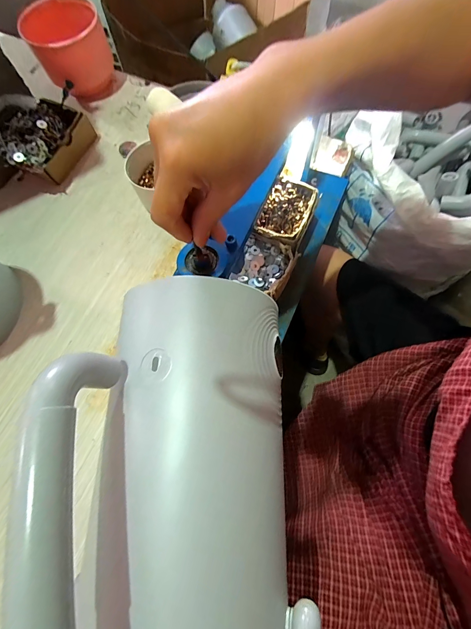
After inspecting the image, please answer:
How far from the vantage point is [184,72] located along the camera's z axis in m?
0.903

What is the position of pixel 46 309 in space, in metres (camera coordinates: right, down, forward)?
(-0.305, -0.009, 0.501)

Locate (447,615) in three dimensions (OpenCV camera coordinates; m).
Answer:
(0.248, 0.350, 0.359)

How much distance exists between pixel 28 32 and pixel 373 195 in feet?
2.439

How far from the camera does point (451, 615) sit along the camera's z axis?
355 mm

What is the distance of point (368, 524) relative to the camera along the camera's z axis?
0.404 m

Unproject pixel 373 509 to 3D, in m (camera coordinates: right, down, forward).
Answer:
(0.189, 0.267, 0.421)

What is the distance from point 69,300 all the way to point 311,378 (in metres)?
0.873

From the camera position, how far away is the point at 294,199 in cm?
47.4

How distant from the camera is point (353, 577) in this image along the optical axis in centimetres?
35.4

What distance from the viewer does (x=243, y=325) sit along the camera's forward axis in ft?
0.847

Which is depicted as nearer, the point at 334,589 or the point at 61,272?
the point at 334,589

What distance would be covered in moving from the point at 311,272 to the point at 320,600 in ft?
1.782

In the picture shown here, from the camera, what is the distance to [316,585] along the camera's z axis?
345 mm

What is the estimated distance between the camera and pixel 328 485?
0.471 metres

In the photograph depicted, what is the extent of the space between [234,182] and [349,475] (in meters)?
0.455

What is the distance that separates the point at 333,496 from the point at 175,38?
1.686m

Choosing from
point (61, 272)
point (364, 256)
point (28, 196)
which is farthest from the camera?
point (364, 256)

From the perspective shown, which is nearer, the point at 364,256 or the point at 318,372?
the point at 364,256

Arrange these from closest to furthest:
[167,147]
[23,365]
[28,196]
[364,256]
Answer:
[167,147] → [23,365] → [28,196] → [364,256]

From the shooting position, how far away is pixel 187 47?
1300mm

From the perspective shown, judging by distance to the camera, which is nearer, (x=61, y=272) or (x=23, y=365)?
(x=23, y=365)

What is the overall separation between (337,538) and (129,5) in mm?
1719
